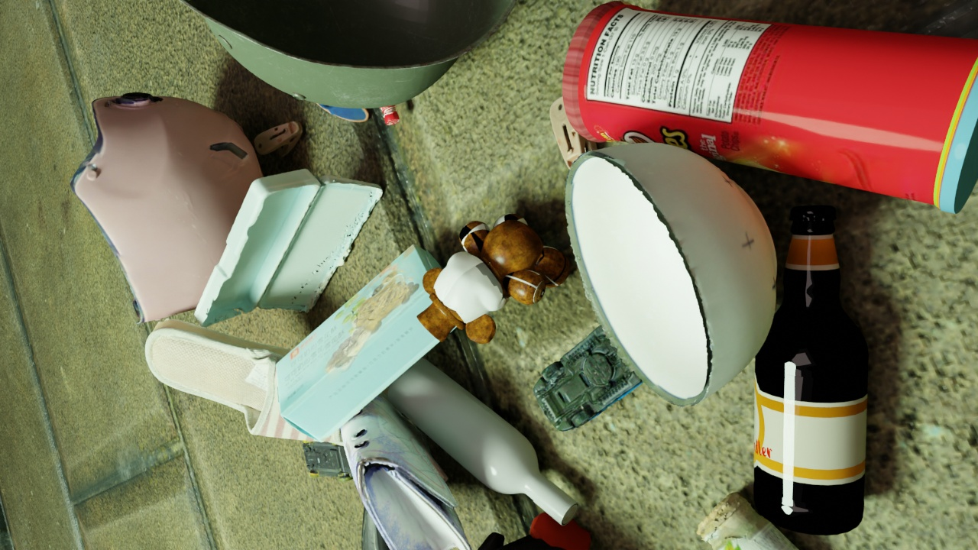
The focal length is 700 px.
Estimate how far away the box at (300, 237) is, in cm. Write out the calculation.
Endpoints: (199, 321), (381, 189)
Physical span ~ 22.2 cm
Span in the image = sqrt((381 - 199)**2 + (321 - 189)**2) = 225 px
Depth = focal length * physical span / span in the image = 700 * 22.2 / 225 = 69.1 cm
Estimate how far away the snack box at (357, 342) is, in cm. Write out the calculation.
Endpoints: (279, 402), (438, 264)
Physical span ~ 18.1 cm
Span in the image = sqrt((438 - 279)**2 + (402 - 264)**2) = 211 px
Depth = focal length * physical span / span in the image = 700 * 18.1 / 211 = 60.0 cm
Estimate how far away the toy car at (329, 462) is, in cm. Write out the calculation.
Endpoints: (304, 460), (347, 460)
Physical span ~ 4.7 cm
Span in the image = 347 - 304 = 43 px
Depth = focal length * physical span / span in the image = 700 * 4.7 / 43 = 76.5 cm
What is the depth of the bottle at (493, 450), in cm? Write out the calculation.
Endpoints: (402, 374), (572, 519)
Physical span ~ 19.0 cm
Span in the image = sqrt((572 - 402)**2 + (519 - 374)**2) = 223 px
Depth = focal length * physical span / span in the image = 700 * 19.0 / 223 = 59.6 cm
